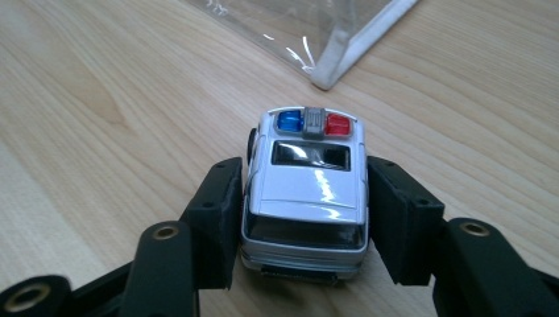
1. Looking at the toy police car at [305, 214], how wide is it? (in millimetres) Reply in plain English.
A gripper closing on the toy police car at [305, 214] needs an opening of about 33 mm.
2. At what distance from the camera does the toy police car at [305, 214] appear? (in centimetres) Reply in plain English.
The range from the camera to the toy police car at [305, 214] is 7.3 cm.
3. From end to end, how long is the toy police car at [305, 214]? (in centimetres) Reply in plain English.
Measured along its longest side, the toy police car at [305, 214] is about 4.9 cm.
